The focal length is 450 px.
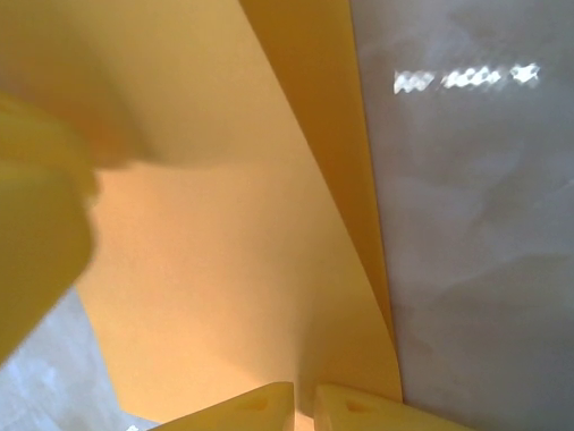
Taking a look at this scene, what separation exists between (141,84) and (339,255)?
51 millimetres

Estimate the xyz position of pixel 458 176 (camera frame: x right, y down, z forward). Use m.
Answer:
(0.024, -0.006, 0.062)

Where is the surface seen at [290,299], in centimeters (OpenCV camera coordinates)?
(0.1, 1.6, 8.4)

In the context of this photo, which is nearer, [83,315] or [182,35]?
[182,35]

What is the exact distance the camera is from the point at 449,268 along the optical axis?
6.7 centimetres

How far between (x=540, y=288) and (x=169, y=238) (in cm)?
7.1

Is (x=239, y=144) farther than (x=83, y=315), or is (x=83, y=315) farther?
(x=83, y=315)

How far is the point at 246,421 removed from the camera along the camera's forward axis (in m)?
0.07

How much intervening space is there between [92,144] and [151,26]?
0.03 metres

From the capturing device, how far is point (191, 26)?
0.07 metres

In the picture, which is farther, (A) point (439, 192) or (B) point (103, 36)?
(B) point (103, 36)

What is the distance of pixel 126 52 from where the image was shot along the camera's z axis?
8.8 centimetres

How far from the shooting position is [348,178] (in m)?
0.07

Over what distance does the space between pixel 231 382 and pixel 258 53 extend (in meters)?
0.07

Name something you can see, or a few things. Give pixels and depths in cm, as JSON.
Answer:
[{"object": "table", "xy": [511, 241], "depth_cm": 6.1}, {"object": "sheet", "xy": [228, 241], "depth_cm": 9.0}]

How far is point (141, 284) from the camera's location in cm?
11.0

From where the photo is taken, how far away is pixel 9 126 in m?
0.08

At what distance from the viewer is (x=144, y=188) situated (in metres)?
0.10
